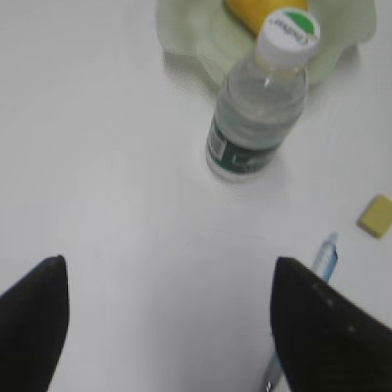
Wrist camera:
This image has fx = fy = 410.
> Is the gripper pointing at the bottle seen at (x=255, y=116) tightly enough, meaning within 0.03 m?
No.
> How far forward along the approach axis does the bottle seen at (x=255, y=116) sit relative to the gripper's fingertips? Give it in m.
0.165 m more.
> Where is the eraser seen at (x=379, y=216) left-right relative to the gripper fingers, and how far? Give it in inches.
From here, 7.1 in to the right.
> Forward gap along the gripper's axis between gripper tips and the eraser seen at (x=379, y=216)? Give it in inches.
That'd be 8.3 in.
